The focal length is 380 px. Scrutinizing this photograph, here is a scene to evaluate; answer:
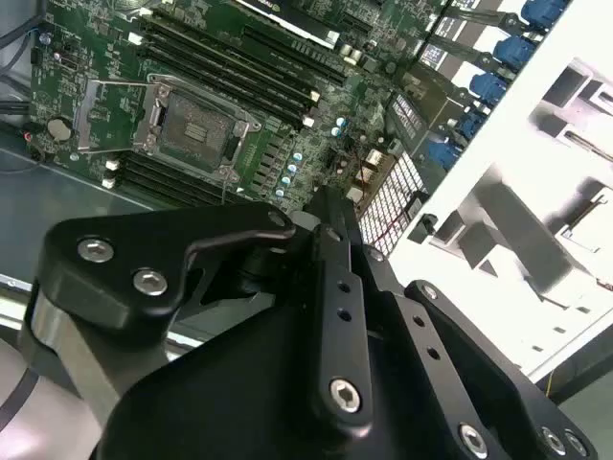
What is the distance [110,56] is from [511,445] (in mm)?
362

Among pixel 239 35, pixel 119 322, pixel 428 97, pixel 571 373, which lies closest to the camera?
pixel 119 322

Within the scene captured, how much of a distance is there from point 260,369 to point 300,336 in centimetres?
1.5

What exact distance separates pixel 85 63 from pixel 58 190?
11.5 cm

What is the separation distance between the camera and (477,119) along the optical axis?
20.5 cm

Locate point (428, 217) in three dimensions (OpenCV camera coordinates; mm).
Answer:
(68, -6, 209)

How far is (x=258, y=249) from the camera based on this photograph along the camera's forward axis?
0.104 m

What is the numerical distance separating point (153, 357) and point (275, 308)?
1.15 inches

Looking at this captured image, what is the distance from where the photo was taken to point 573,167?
36.1cm

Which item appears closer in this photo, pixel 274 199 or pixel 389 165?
pixel 389 165

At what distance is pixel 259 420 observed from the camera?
6.0 centimetres

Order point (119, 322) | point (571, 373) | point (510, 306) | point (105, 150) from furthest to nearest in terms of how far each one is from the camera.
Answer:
1. point (571, 373)
2. point (510, 306)
3. point (105, 150)
4. point (119, 322)

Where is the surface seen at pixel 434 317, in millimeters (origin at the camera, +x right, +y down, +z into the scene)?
(37, 25, 107)

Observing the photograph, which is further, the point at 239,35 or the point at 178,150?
the point at 178,150

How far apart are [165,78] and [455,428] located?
1.090 ft

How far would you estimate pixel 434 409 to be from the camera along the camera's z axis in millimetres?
68

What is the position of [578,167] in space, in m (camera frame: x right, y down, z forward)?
(0.263, -0.059, 0.361)

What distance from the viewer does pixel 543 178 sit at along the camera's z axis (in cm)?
36.9

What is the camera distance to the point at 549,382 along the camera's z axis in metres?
1.764

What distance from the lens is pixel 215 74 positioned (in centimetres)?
31.4

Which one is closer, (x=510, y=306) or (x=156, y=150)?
(x=156, y=150)

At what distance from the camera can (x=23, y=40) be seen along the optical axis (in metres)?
0.319

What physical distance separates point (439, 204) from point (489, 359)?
122 millimetres
